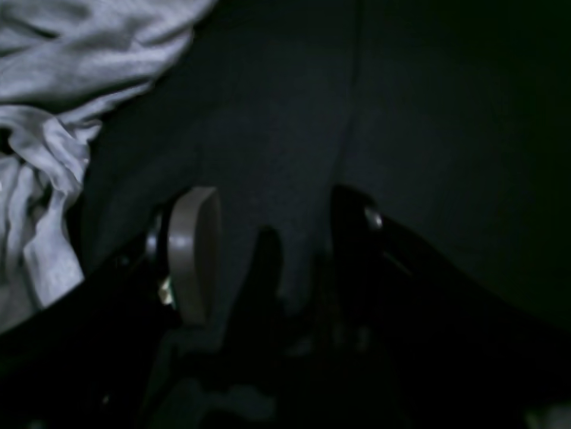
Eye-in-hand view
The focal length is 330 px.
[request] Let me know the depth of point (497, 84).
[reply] 23.4 cm
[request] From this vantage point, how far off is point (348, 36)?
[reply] 25.6 cm
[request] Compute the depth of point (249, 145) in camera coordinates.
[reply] 22.8 cm
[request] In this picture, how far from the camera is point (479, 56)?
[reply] 24.4 cm
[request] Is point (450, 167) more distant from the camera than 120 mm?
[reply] Yes
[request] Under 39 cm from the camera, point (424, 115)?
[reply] Yes
